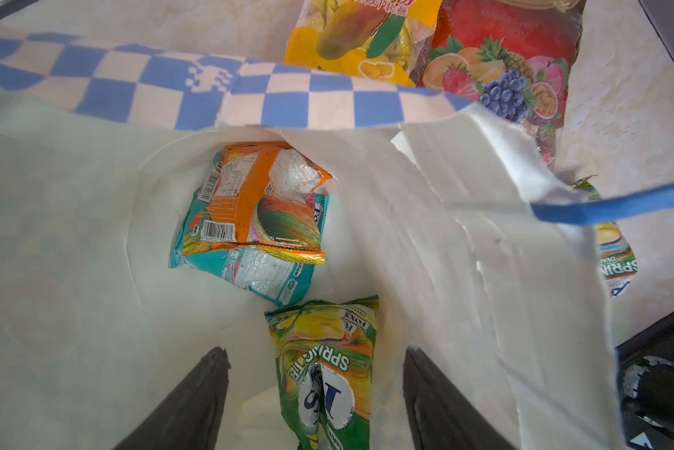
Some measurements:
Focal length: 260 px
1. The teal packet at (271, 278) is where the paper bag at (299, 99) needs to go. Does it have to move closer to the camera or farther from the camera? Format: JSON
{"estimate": "farther"}
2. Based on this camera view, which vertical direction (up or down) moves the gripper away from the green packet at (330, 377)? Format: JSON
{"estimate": "up"}
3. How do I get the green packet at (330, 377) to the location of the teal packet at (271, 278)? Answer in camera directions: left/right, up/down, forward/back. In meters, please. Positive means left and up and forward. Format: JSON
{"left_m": 0.063, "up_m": 0.057, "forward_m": 0.088}
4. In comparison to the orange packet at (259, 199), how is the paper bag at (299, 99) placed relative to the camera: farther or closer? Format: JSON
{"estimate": "closer"}
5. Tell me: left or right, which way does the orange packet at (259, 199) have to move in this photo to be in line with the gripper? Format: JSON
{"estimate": "right"}
